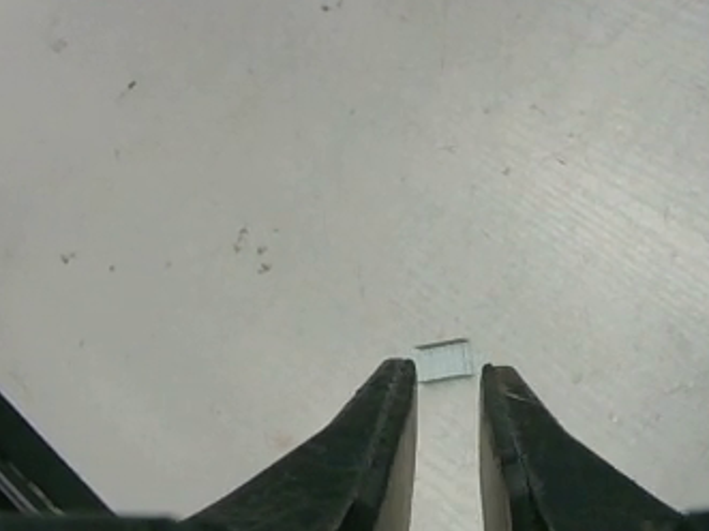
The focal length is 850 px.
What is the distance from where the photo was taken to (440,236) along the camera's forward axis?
302 millimetres

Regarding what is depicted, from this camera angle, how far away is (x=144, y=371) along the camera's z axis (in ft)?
1.15

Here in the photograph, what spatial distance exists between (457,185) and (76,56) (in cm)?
20.5

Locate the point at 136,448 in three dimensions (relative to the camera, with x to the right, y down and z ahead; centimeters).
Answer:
(-8.5, 7.3, 34.6)

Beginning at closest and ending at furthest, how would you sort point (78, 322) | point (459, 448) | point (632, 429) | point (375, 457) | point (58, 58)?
point (375, 457) → point (632, 429) → point (459, 448) → point (78, 322) → point (58, 58)

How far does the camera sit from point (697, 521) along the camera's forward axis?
0.03 metres

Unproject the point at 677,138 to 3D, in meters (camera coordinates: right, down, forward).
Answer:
(0.107, -0.042, 0.269)

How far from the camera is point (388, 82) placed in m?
0.33

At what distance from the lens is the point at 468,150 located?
0.996 feet

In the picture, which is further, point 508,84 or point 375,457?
point 508,84

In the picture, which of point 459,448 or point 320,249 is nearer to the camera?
point 459,448

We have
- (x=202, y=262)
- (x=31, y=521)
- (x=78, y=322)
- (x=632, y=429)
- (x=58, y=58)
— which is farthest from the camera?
(x=58, y=58)

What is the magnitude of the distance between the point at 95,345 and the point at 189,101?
0.11 meters

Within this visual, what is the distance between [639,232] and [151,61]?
229 millimetres

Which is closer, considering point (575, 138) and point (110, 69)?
point (575, 138)

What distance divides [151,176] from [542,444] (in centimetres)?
29.7

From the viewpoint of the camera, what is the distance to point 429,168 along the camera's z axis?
12.19 inches

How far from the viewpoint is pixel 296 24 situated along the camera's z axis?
1.152ft

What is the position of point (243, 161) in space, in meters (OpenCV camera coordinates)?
(-0.044, -0.042, 0.350)

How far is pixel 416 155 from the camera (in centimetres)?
31.3

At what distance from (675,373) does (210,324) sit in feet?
0.59

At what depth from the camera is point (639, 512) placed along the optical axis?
0.08 metres

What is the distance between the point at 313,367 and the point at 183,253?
0.08 meters
